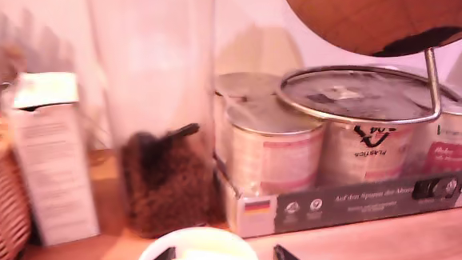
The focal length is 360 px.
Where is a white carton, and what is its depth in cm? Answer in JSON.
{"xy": [41, 112], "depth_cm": 30.5}
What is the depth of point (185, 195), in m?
0.366
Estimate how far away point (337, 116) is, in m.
0.344
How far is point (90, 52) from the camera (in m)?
0.492
